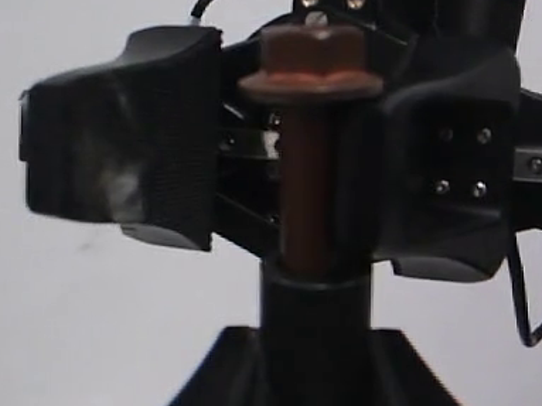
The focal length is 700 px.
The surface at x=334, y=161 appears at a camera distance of 99mm.
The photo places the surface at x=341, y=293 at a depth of 99mm.
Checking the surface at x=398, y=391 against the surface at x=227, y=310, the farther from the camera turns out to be the surface at x=227, y=310.
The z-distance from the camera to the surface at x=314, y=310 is 99mm.
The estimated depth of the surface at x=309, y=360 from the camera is 100mm.
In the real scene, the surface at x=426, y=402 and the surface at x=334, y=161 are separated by 34mm, point to point.
